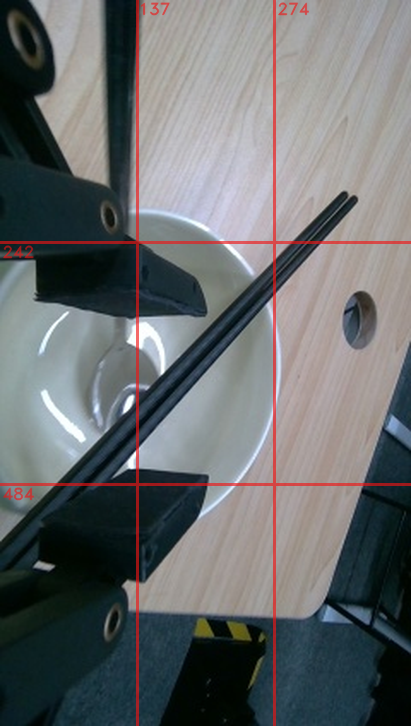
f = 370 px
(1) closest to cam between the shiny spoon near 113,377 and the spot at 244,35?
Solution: shiny spoon near 113,377
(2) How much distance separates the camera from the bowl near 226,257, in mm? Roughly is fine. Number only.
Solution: 150
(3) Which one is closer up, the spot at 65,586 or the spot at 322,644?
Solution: spot at 65,586
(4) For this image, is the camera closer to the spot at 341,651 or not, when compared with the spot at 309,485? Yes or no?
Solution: No
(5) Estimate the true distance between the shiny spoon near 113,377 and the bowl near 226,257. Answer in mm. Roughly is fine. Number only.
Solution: 73
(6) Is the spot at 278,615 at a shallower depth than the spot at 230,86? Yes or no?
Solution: No
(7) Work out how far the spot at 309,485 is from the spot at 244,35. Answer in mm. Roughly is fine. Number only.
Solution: 314
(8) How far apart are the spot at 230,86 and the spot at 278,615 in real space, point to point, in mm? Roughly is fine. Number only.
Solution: 377
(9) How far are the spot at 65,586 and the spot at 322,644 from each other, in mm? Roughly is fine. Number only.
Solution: 1825
